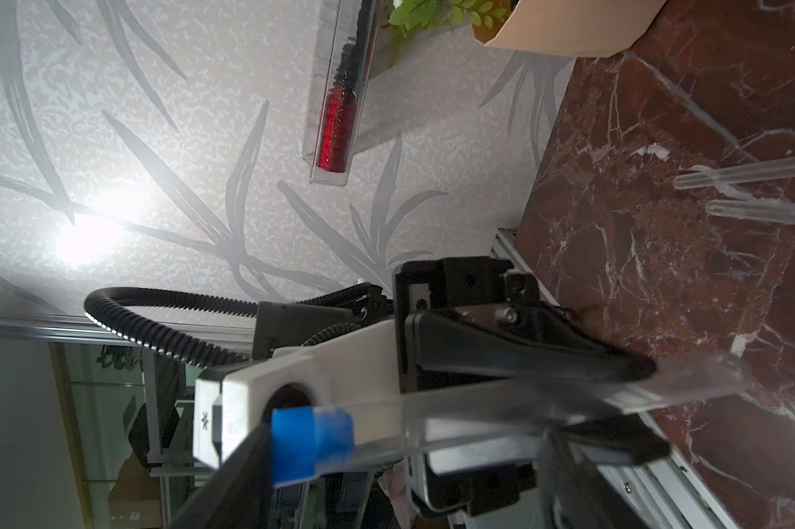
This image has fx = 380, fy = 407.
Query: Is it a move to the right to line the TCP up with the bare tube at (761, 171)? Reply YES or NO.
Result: YES.
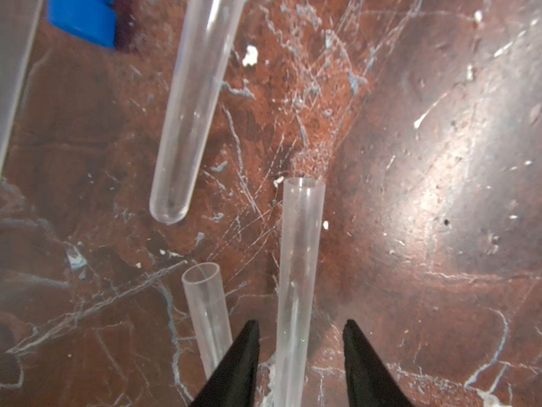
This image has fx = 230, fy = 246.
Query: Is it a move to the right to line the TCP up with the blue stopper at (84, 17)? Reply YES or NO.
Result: NO.
